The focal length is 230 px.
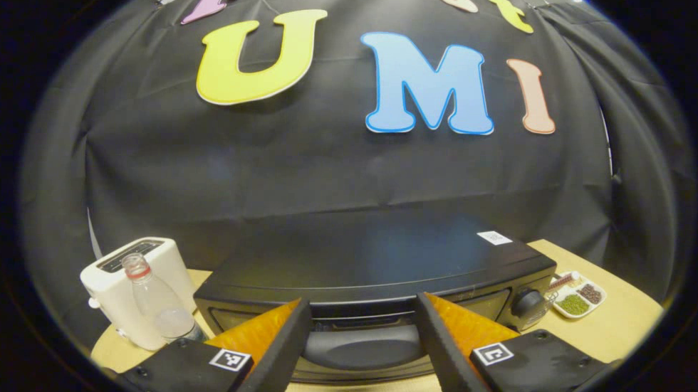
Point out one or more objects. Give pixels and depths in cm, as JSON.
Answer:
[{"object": "electric oven", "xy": [375, 259], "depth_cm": 21.4}]

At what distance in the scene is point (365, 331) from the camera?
0.119 metres

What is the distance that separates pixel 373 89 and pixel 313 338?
1.709 ft

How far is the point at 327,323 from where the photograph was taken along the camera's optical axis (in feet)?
0.475

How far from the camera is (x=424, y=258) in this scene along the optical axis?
20.7 cm

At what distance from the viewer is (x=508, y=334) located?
0.226ft

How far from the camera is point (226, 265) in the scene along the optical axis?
20.3 centimetres

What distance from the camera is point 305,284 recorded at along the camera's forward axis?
173 mm

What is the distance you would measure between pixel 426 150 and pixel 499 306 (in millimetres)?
422

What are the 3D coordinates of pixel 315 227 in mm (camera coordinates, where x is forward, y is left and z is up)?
(328, 49, -52)

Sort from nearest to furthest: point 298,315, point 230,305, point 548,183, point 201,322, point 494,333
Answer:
point 494,333 < point 298,315 < point 230,305 < point 201,322 < point 548,183

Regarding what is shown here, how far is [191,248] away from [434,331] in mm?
618

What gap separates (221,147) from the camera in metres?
0.452

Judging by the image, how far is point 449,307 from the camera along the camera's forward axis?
0.111 meters

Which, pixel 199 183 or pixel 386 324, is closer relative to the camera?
pixel 386 324

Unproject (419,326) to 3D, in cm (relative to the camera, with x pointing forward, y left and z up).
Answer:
(11.8, -4.5, -9.4)

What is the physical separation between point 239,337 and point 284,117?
0.471 m

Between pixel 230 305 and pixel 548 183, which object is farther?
pixel 548 183
